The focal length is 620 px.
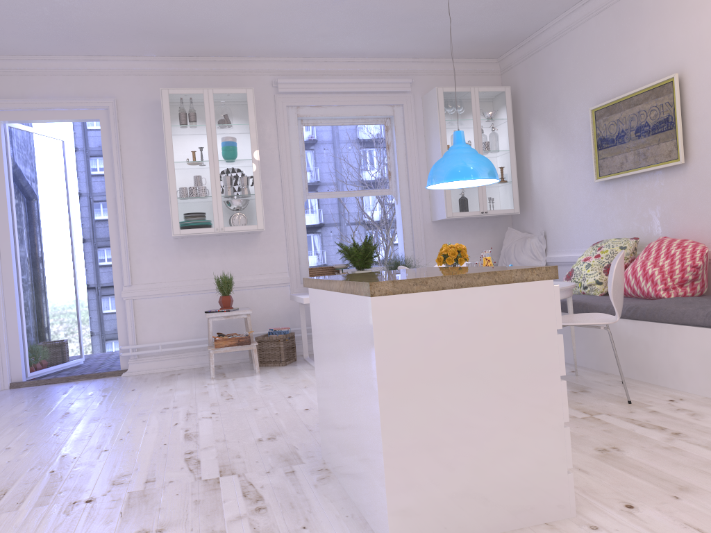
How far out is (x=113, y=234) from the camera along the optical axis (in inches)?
226

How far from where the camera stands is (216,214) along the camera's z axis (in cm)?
554

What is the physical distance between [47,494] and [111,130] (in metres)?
3.85

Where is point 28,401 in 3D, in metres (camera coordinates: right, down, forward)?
(-2.56, 1.06, 4.81)

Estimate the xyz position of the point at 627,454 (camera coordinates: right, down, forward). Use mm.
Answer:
(1151, 795, 2607)

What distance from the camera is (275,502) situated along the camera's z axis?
7.81ft

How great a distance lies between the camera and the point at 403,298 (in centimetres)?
190

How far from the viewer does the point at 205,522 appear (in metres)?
2.24

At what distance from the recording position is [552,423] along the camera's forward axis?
6.68 ft

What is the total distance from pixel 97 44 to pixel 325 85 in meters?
2.09

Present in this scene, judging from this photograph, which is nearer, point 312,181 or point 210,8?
point 210,8

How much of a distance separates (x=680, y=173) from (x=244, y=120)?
3611mm

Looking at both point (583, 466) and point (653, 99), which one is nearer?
point (583, 466)

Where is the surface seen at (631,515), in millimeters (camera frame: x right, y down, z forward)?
(910, 823, 2031)

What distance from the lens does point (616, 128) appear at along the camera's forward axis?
4911 millimetres

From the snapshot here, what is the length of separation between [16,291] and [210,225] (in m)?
1.86

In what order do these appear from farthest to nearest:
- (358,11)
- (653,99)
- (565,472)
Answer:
(358,11), (653,99), (565,472)

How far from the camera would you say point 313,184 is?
6327 mm

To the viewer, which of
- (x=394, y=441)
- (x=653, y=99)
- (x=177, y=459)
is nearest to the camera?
(x=394, y=441)

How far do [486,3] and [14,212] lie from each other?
460cm

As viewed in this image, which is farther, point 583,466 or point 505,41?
point 505,41

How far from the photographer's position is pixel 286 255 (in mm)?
6102

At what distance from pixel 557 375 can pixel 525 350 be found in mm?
144
